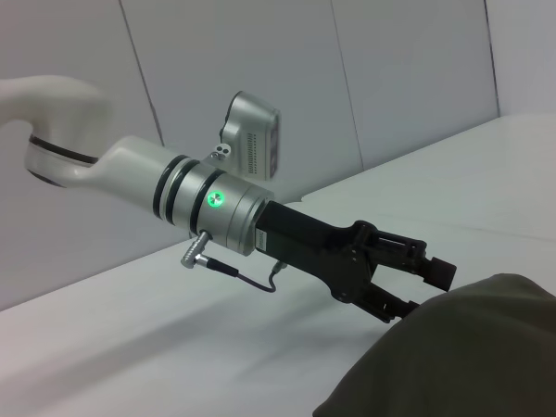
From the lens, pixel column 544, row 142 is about 100.6 cm away.
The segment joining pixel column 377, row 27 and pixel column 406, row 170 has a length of 29.7 cm.
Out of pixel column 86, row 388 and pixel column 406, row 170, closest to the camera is pixel column 86, row 388.
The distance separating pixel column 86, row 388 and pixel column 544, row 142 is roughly 85.6 cm.
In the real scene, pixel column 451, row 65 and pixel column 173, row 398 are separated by 100.4 cm, point to point.
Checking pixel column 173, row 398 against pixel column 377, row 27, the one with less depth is pixel column 173, row 398.
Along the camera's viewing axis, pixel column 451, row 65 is 123.2 cm out.
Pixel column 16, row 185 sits 82.5 cm from the camera.
